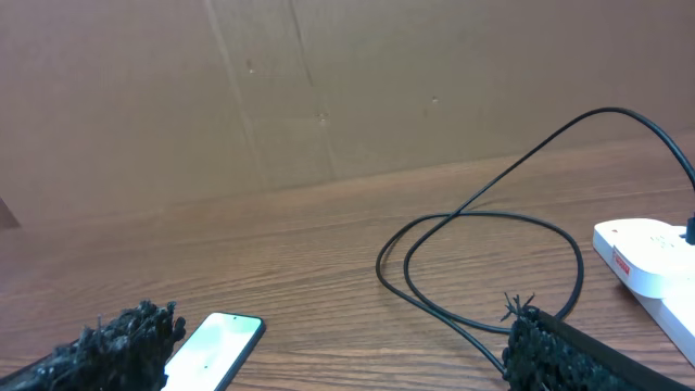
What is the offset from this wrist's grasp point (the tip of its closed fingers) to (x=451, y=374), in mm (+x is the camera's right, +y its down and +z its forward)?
(82, 104, 175)

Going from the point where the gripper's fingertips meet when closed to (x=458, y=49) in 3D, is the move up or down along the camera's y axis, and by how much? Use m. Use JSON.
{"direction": "up", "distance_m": 0.249}

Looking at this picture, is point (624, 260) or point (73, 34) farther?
point (73, 34)

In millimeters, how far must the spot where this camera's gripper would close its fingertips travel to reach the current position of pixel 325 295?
299

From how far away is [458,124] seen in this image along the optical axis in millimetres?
569

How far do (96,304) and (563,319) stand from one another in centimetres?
55.0

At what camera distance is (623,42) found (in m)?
0.479

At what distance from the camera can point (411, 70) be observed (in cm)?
54.5

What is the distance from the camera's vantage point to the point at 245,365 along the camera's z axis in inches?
12.77

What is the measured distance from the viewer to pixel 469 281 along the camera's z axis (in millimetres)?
351

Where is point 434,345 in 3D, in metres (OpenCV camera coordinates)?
(0.076, 0.128, 0.296)

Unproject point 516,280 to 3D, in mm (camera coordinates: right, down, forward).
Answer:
(165, 83, 337)

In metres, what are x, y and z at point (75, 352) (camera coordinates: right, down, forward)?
(-0.049, 0.029, 0.064)

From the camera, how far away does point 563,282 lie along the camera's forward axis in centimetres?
32.0

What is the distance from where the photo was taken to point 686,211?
364mm

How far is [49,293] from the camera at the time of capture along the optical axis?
532mm

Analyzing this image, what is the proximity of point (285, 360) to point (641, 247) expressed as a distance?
30.7 centimetres

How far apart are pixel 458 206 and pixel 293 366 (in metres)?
0.291

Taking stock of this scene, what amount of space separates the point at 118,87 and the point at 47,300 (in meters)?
0.378

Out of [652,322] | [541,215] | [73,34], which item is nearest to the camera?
[652,322]

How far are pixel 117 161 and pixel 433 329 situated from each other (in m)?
0.711

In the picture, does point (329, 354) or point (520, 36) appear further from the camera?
point (520, 36)

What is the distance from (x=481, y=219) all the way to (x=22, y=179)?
976 millimetres

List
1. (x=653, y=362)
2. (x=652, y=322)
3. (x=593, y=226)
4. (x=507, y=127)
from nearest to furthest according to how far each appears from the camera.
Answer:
(x=653, y=362) < (x=652, y=322) < (x=593, y=226) < (x=507, y=127)

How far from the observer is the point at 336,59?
0.557 meters

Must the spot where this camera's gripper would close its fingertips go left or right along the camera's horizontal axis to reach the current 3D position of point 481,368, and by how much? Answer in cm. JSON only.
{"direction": "right", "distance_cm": 10.5}

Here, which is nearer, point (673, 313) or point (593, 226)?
point (673, 313)
